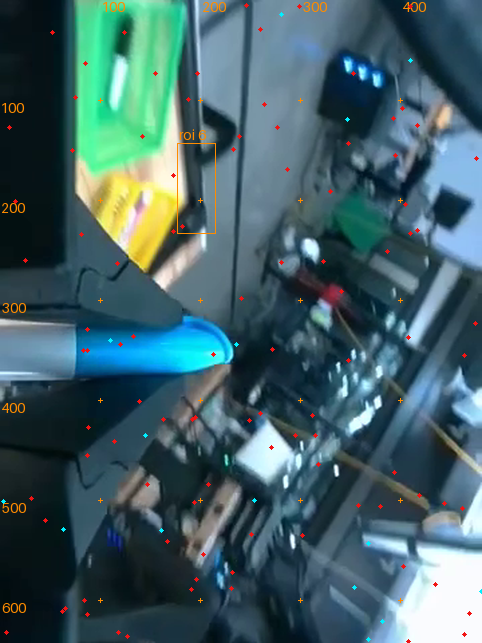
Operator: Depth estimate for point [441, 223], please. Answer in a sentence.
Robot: The estimated depth of point [441, 223] from the camera is 14.1 feet.
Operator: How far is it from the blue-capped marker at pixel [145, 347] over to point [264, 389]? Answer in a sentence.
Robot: Point [264, 389] lies at a distance from the blue-capped marker at pixel [145, 347] of about 13.9 feet.
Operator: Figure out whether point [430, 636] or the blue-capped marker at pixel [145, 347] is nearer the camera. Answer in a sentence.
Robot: Of the blue-capped marker at pixel [145, 347] and point [430, 636], the camera is closer to the blue-capped marker at pixel [145, 347].
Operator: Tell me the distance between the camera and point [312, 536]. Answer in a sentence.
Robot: The estimated depth of point [312, 536] from the camera is 13.3 feet.
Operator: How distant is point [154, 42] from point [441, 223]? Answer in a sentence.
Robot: Point [154, 42] lies at a distance from point [441, 223] of about 14.6 feet.
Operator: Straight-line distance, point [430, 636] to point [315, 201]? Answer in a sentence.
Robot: Taking depth into account, point [430, 636] and point [315, 201] are 13.4 feet apart.
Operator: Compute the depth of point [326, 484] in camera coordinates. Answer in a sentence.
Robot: Judging by eye, point [326, 484] is 13.9 feet from the camera.
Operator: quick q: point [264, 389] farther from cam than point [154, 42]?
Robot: Yes.
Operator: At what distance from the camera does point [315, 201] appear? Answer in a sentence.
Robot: In this image, the depth of point [315, 201] is roughly 15.8 feet.
